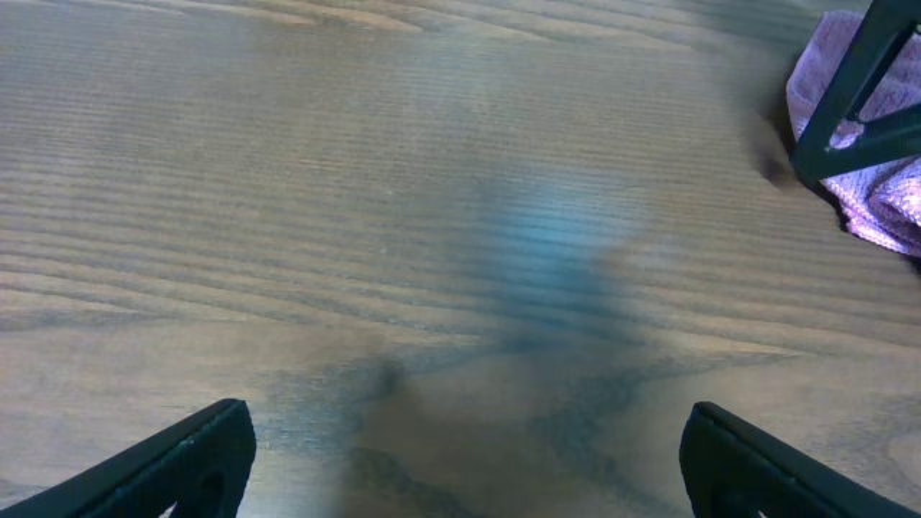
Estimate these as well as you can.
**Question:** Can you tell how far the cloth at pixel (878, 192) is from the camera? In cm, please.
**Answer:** 20.7 cm

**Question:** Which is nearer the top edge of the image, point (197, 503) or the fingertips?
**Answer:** the fingertips

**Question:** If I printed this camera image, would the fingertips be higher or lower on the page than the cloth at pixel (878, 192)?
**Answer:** lower

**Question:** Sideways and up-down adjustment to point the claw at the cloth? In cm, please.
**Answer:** 18.6 cm right; 0.9 cm up

